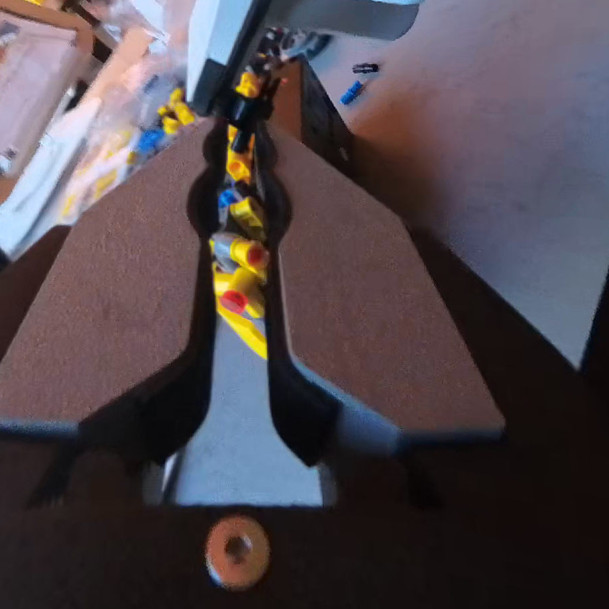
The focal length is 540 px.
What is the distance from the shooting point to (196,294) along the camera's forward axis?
8.2 centimetres

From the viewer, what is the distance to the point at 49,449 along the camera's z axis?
0.07 metres

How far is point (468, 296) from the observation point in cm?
8.7

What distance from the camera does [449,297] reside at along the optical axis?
87 mm

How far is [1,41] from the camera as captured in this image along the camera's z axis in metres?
0.57

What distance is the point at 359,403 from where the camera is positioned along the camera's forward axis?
2.85 inches

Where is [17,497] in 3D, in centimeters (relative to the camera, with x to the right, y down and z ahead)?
(-3.1, 1.9, 6.1)

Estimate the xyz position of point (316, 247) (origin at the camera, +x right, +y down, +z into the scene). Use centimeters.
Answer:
(0.1, -1.1, 9.2)

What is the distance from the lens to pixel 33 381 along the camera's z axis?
70 millimetres

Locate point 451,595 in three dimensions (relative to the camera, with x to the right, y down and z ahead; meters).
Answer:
(0.012, 0.024, 0.056)

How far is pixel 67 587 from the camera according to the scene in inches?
2.08

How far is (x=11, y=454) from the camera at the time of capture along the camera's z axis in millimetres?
64
